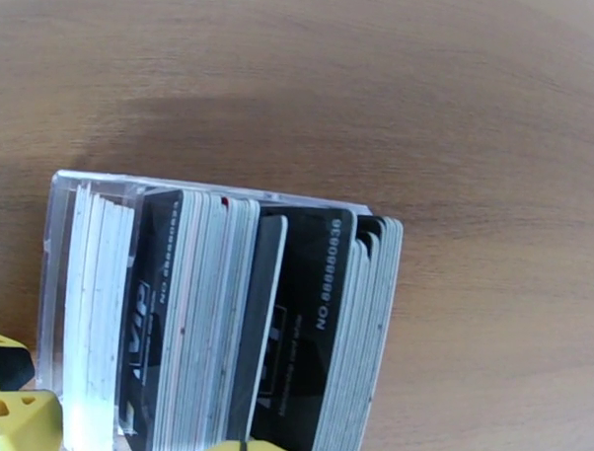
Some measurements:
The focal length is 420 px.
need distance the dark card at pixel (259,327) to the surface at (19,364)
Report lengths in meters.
Approximately 0.113 meters.
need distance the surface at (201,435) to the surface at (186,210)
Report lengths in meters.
Approximately 0.061 meters.
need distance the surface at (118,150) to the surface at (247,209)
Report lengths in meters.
Approximately 0.092 meters.
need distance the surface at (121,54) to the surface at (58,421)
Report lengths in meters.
Approximately 0.155 meters.
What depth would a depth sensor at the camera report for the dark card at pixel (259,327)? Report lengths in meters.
Approximately 0.104 meters.
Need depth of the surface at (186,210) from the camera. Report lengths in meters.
Approximately 0.101 meters.
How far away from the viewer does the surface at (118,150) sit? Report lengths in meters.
Approximately 0.166 meters.
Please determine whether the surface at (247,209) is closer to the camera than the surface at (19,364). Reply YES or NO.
YES.
